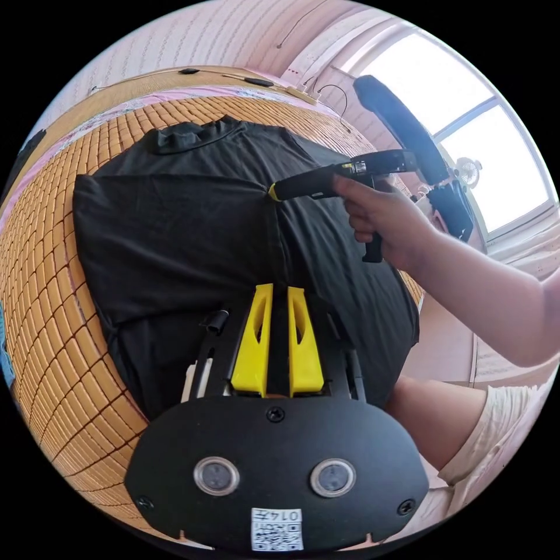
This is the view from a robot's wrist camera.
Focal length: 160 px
camera to the spot at (237, 293) distance pls
(in centimeters) Answer in a sentence.
The image puts the spot at (237, 293) at a depth of 17.8 cm.
distance camera the spot at (159, 198)
(in centimeters) Answer in a sentence.
The range from the camera to the spot at (159, 198) is 15.9 cm.
Depth estimate for the spot at (333, 285), please. (in centimeters) Answer in a sentence.
The camera sees the spot at (333, 285) at a depth of 23.5 cm.
Can you tell how far the spot at (277, 160) is from the camera? (in centimeters) Answer in a sentence.
The estimated depth of the spot at (277, 160) from the camera is 26.4 cm.
Work out how far the spot at (205, 173) is from the camera's viewpoint. (in centimeters) Answer in a sentence.
The distance between the lens and the spot at (205, 173) is 19.4 cm.
Tell me the distance between the camera and the spot at (178, 272). (in centimeters) Answer in a sentence.
From where the picture was taken, the spot at (178, 272) is about 15.4 cm away.
What depth would a depth sensor at the camera report for the spot at (342, 304)? (in centimeters) Answer in a sentence.
The spot at (342, 304) lies at roughly 23.3 cm from the camera.
